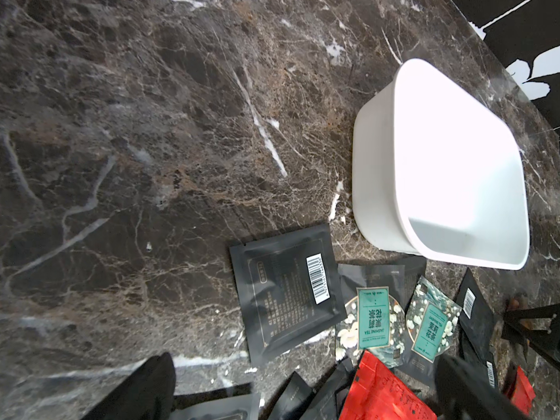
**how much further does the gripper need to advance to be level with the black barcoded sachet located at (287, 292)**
Roughly 9.2 centimetres.

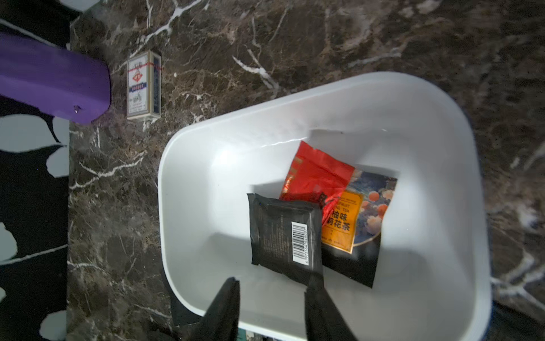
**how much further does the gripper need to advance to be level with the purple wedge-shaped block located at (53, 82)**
Roughly 25.5 centimetres.

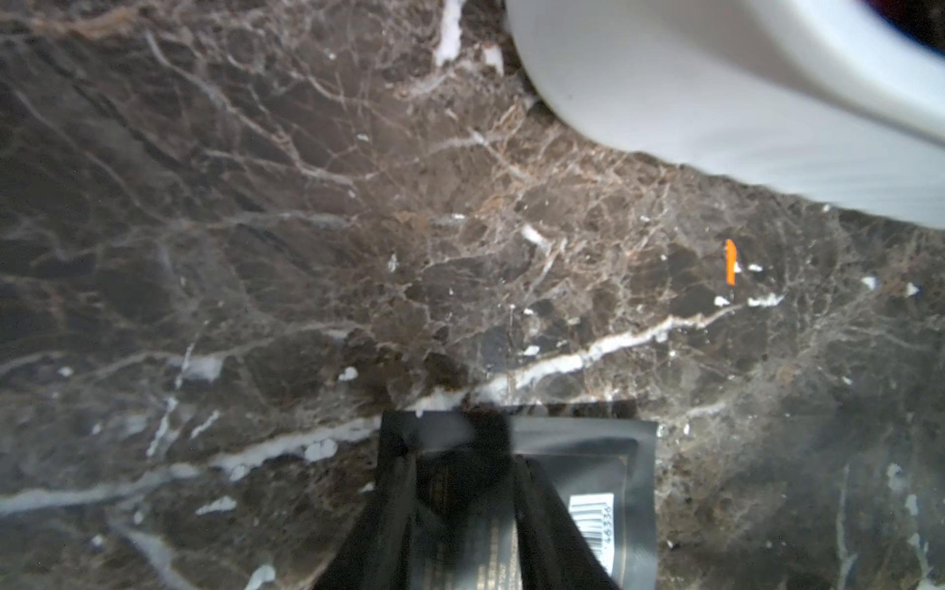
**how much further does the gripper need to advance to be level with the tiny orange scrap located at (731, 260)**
Roughly 4.7 centimetres.

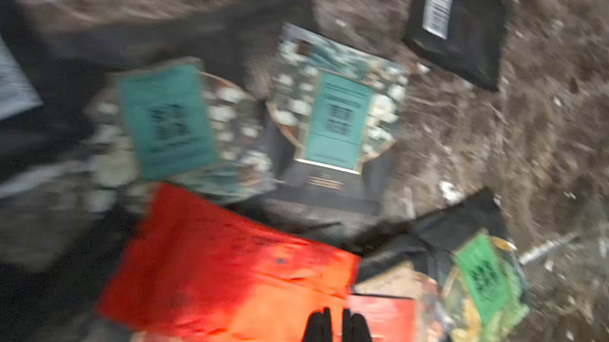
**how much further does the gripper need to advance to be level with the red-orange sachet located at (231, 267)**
Roughly 4.5 centimetres.

